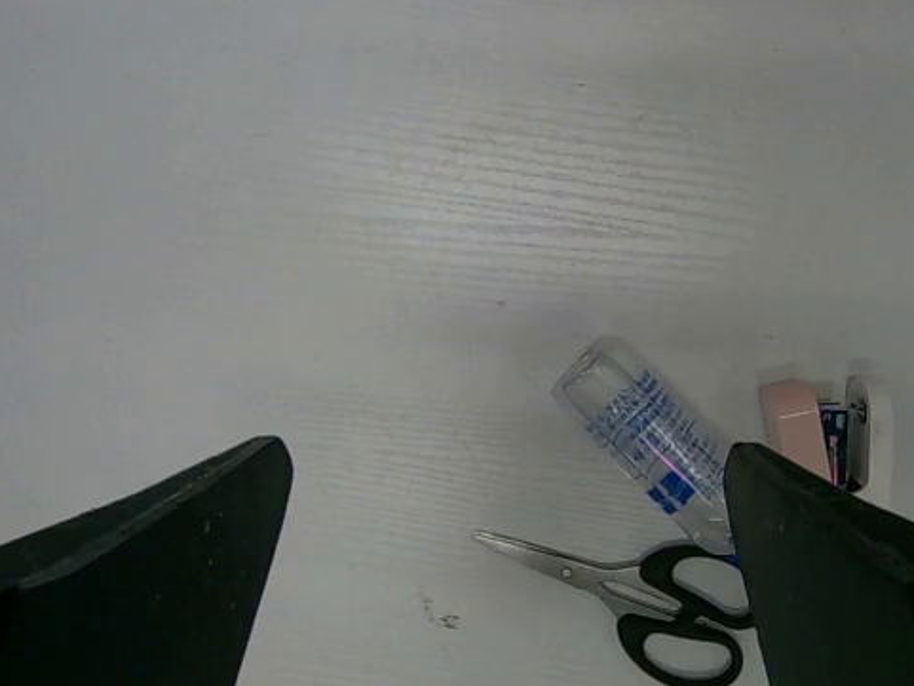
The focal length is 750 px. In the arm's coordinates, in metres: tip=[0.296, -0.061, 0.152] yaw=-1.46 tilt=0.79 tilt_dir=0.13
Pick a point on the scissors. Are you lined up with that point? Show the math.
Scissors: pixel (648, 603)
Going straight down, the gripper lands at: (528, 379)
Offset right in the image ≈ 0.047 m
Offset up in the image ≈ -0.089 m
Image right, in the arm's axes = (cos(yaw), sin(yaw)) = (cos(-1.46), sin(-1.46)) = (0.111, -0.994)
Image up, in the arm's axes = (-sin(yaw), cos(yaw)) = (0.994, 0.111)
Move = offset right × image right + offset up × image up = 0.047 × (0.111, -0.994) + (-0.089) × (0.994, 0.111) = (-0.083, -0.057) m
Goal = tip + move = (0.296, -0.061) + (-0.083, -0.057) = (0.213, -0.118) m
Distance to move = √((-0.083)² + (-0.057)²) = 0.101 m
Lined up (within 0.02 m)? 0.101 ≥ 0.02, so no
